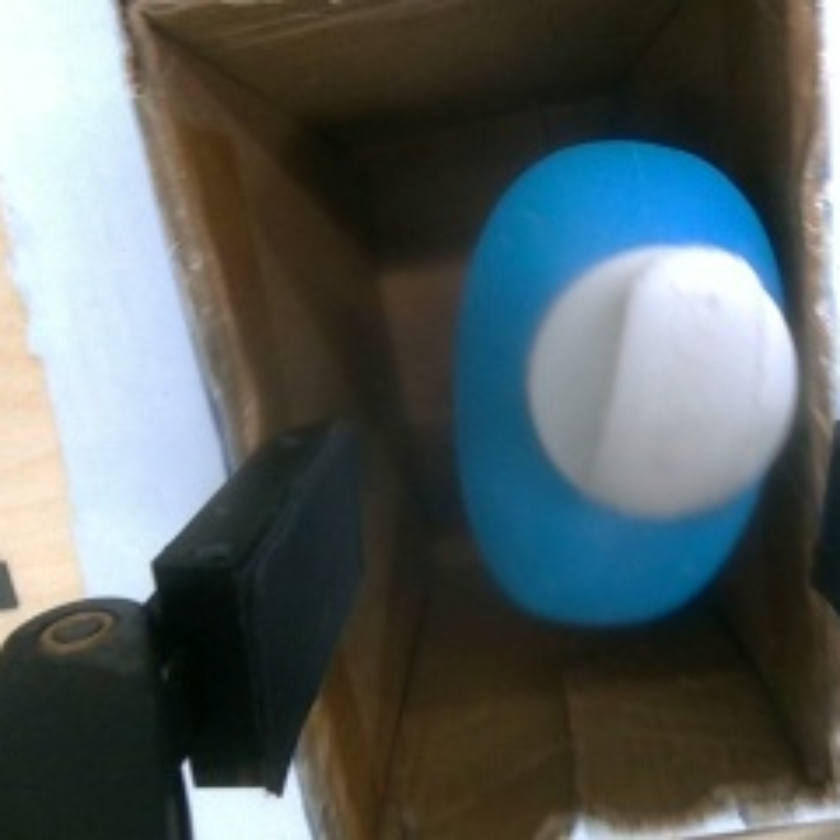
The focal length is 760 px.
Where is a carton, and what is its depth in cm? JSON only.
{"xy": [376, 78], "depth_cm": 16.8}
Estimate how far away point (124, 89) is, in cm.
26.5
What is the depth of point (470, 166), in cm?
26.4
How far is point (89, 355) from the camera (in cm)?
28.1
